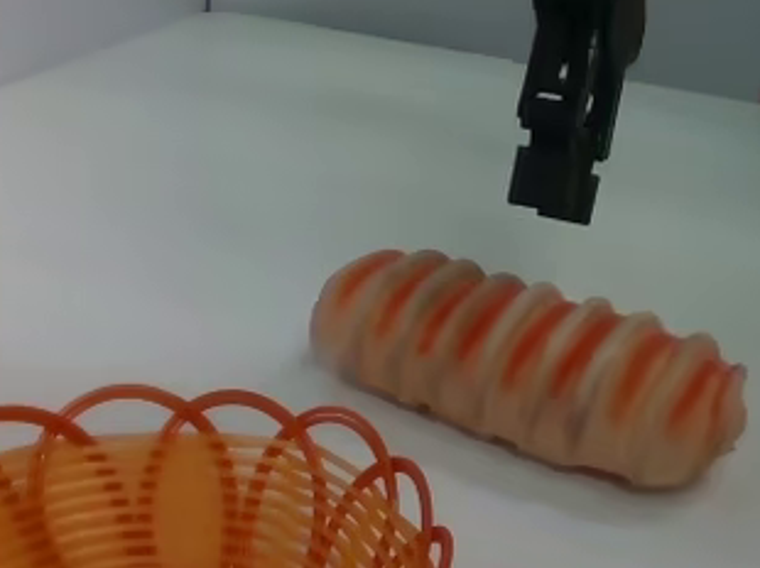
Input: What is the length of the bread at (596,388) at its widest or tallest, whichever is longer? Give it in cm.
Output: 14.0 cm.
